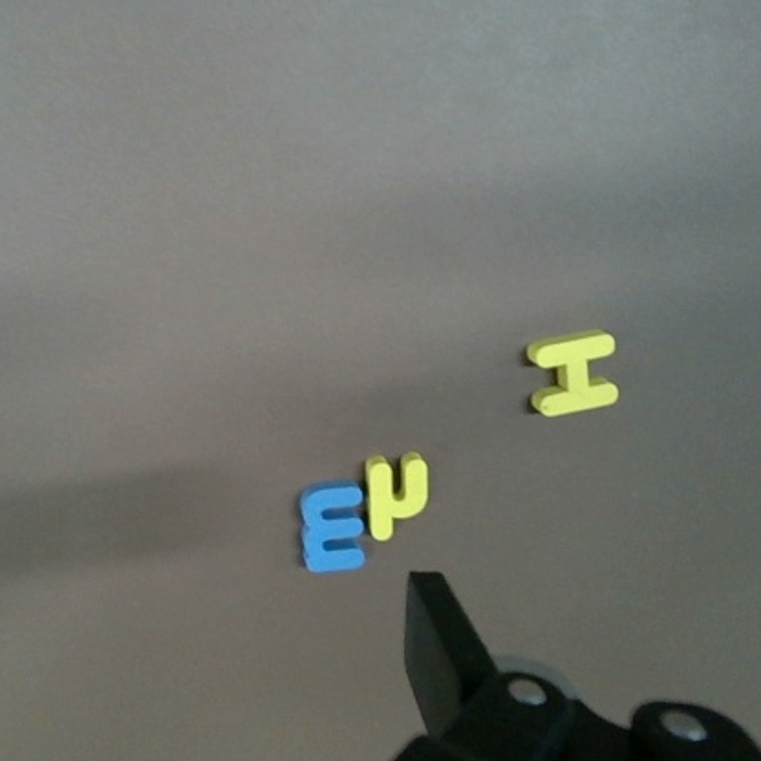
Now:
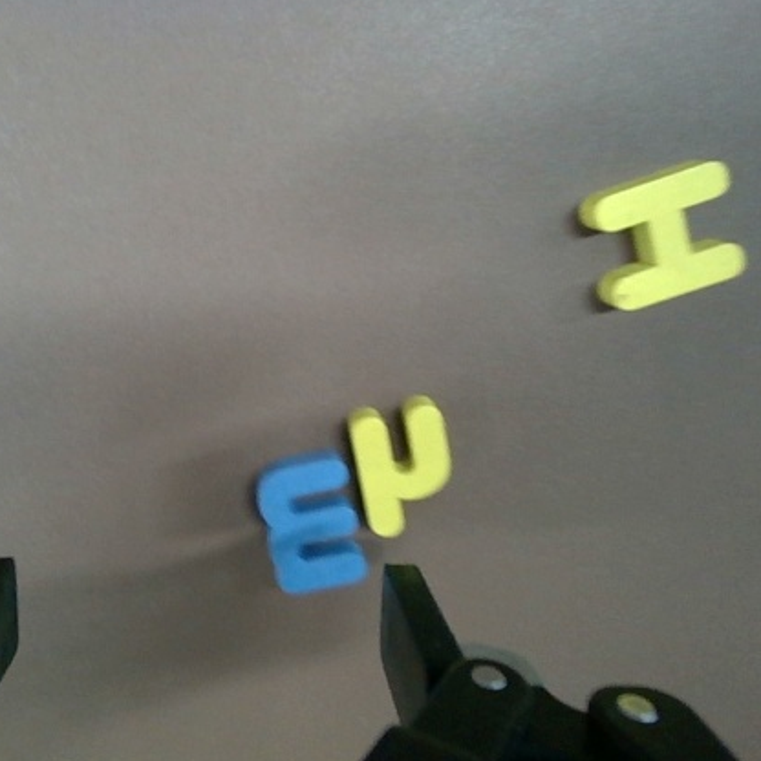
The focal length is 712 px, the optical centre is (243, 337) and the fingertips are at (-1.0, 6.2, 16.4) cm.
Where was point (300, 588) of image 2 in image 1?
[320, 569]
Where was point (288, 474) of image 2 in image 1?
[324, 493]
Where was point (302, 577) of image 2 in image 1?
[322, 562]
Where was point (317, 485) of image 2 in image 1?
[342, 503]
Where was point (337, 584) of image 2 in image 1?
[343, 569]
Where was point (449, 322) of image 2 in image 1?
[437, 407]
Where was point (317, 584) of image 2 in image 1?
[331, 567]
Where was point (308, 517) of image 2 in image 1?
[332, 523]
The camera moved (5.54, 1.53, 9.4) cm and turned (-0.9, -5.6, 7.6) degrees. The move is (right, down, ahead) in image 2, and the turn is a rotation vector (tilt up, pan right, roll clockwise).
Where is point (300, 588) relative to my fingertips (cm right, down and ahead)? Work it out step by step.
Match in image 1: (320, 569)
Lens distortion: small
With the camera's turn undone = (320, 569) rotated by (0.9, 5.6, -7.6) degrees = (421, 544)
Parallax in x = 421 - 300 = 121 px
Pixels from centre = 421 - 243 = 178 px
Depth = (focal length * move right - pixels from centre * move ahead) / parallax = (712 * 5.54 - 178 * 9.4) / 121 = (3944.48 - 1673.2) / 121 = 2271.28 / 121 = 18.8 cm
Right of the camera = (x - centre x) * depth / focal length = (300 - 243) * 18.8 / 712 = 1.5 cm
Down from the camera = (y - centre y) * depth / focal length = (588 - 337) * 18.8 / 712 = 6.6 cm
Offset = (right, down, depth) - fingertips = (1.5, 6.6, 18.8) - (-1.0, 6.2, 16.4) = (2.5, 0.4, 2.4) cm
Is that point where the fingertips would close? no
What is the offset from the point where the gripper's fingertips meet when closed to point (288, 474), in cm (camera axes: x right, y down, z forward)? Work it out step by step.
Match in image 1: (324, 493)
Lens distortion: small
With the camera's turn undone = (324, 493) rotated by (0.9, 5.6, -7.6) degrees = (415, 467)
Parallax in x = 415 - 288 = 127 px
Pixels from centre = 415 - 243 = 172 px
Depth = (focal length * move right - pixels from centre * move ahead) / parallax = (712 * 5.54 - 172 * 9.4) / 127 = (3944.48 - 1616.8) / 127 = 2327.68 / 127 = 18.3 cm
Right of the camera = (x - centre x) * depth / focal length = (288 - 243) * 18.3 / 712 = 1.2 cm
Down from the camera = (y - centre y) * depth / focal length = (474 - 337) * 18.3 / 712 = 3.5 cm
Offset = (right, down, depth) - fingertips = (1.2, 3.5, 18.3) - (-1.0, 6.2, 16.4) = (2.2, -2.7, 1.9) cm
Is that point where the fingertips would close? no
